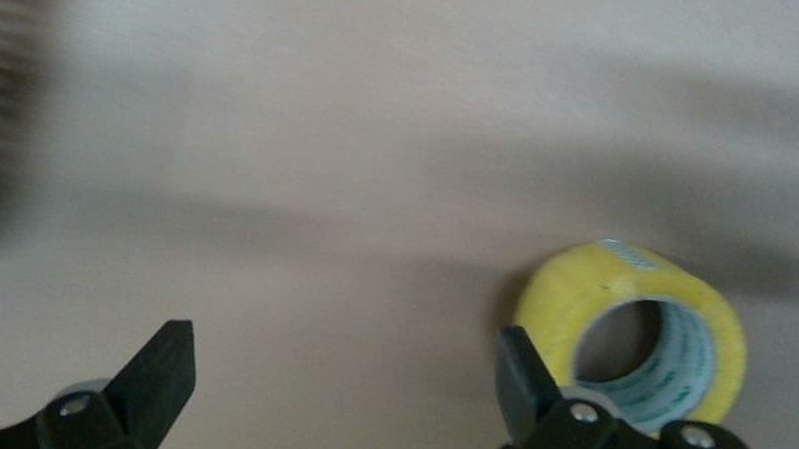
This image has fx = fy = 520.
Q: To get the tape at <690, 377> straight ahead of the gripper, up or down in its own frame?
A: down
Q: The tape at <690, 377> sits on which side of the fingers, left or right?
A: right
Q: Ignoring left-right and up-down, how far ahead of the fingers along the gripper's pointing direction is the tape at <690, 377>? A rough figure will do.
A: 0.11 m
